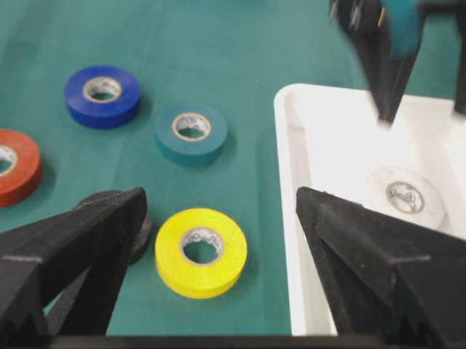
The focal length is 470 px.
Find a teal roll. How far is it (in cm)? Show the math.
Pixel: (191, 131)
Edge pixels: (156, 128), (225, 140)
Apparent span = sqrt((225 - 156)^2 + (140 - 128)^2) = 70 px
Real span ≈ 6.7 cm
Depth = focal length * real span / apparent span = 470 * 6.7 / 70 = 45.0 cm
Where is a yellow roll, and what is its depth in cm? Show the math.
Pixel: (191, 279)
Edge pixels: (155, 253), (246, 253)
Apparent span = 246 - 155 = 91 px
Real span ≈ 7.3 cm
Depth = focal length * real span / apparent span = 470 * 7.3 / 91 = 37.7 cm
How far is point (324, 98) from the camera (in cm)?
48.3
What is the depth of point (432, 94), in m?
0.577
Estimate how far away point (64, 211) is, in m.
0.409
